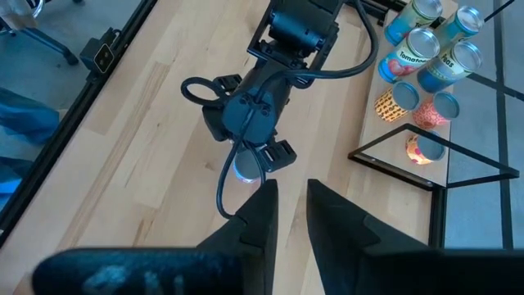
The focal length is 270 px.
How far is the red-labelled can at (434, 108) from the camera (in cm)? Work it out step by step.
Physical size ≈ 5.8 cm
Opposite edges: (429, 99), (443, 124)
Size in the image = √((443 - 429)² + (124 - 99)²) = 29 px
Distance from the camera = focal length × physical size / size in the image = 270 × 5.8 / 29 = 54.0 cm
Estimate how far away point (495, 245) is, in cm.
153.0
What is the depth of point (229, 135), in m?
0.358
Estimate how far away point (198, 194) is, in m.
0.479
